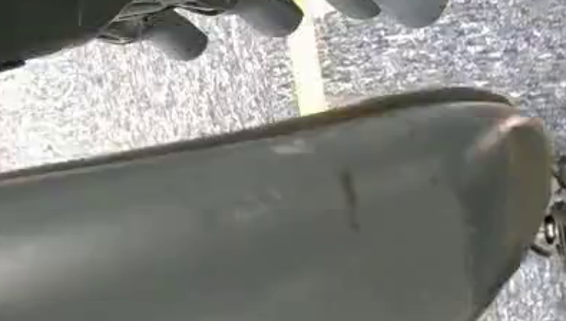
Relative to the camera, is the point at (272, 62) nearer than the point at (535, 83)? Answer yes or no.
No.
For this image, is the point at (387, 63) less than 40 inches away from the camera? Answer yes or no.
Yes.
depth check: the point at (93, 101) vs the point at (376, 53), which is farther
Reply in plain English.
Between the point at (93, 101) and the point at (376, 53), the one lying at greater depth is the point at (93, 101).
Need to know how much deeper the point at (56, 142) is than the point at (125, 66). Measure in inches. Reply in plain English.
The range offset of the point at (56, 142) beyond the point at (125, 66) is 7.7 inches.
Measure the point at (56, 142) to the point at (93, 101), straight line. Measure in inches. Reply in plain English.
The straight-line distance between the point at (56, 142) and the point at (93, 101) is 6.9 inches.
